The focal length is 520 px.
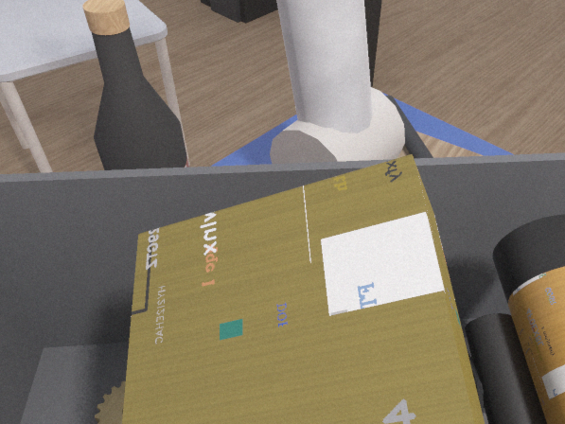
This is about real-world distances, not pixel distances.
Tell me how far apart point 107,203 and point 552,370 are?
0.329 metres

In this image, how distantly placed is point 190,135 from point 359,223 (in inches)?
64.86

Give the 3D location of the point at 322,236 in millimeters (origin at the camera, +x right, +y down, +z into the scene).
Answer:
(19, 11, 245)

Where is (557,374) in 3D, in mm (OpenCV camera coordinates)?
(165, 97, 300)

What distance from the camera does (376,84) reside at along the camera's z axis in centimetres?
204.8

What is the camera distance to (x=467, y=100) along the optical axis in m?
1.959

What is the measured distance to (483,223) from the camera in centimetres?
44.2

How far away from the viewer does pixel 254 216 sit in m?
0.267

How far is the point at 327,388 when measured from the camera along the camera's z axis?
0.211m

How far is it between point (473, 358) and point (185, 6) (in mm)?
2527

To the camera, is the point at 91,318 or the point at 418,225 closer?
the point at 418,225

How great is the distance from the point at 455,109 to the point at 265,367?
1871 mm

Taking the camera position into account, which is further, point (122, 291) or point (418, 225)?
point (122, 291)

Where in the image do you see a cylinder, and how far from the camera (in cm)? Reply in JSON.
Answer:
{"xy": [506, 384], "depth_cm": 33.4}

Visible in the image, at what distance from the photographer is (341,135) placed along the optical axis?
0.534m

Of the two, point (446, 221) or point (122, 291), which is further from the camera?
point (122, 291)

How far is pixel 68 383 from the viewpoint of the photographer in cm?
51.2

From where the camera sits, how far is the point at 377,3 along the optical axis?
1.718 m
